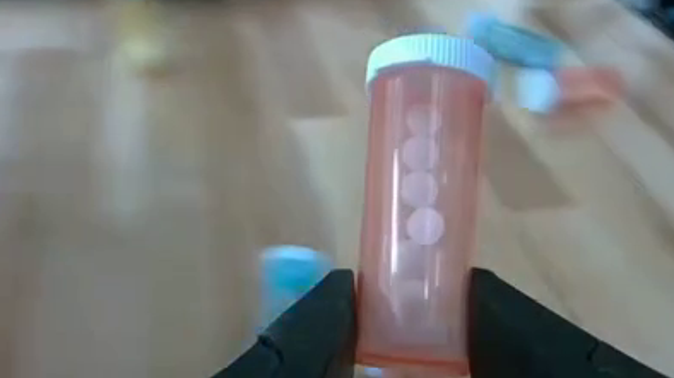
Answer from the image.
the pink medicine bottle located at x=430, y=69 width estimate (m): 0.022
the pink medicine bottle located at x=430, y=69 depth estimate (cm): 10.5
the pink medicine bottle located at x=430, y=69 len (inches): 2.4
